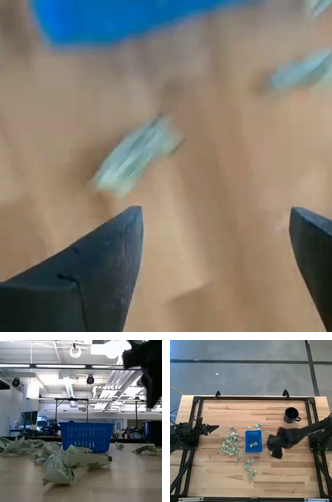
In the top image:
> How far do the arm's fingertips sit from the loose packet at [133, 151]? Answer in centimeters. Tell me briefly.
Distance is 10 cm.
